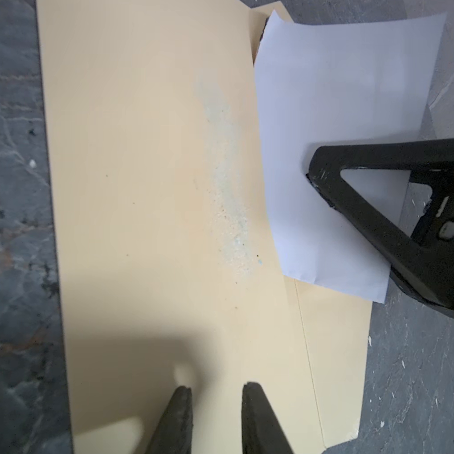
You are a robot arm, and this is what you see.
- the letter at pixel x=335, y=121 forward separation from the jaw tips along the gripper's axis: 9.6 cm
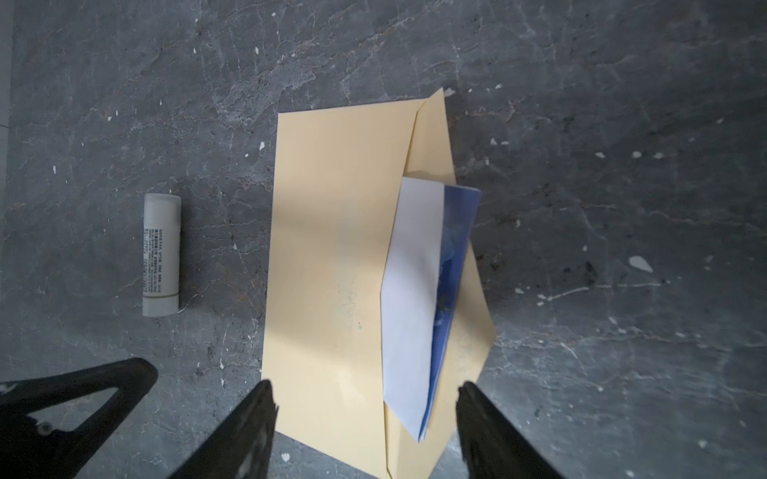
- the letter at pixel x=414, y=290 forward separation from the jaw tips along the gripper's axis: 6.4 cm
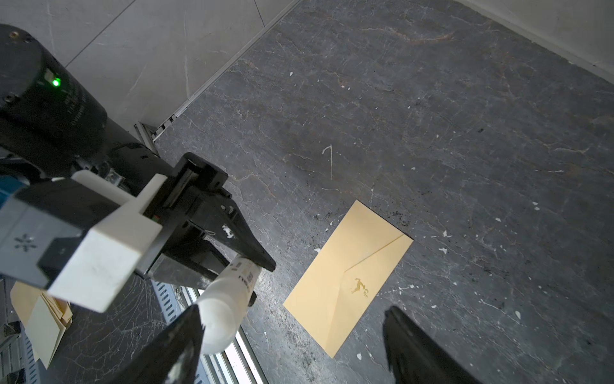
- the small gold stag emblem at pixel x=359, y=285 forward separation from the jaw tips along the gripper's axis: 19.0 cm
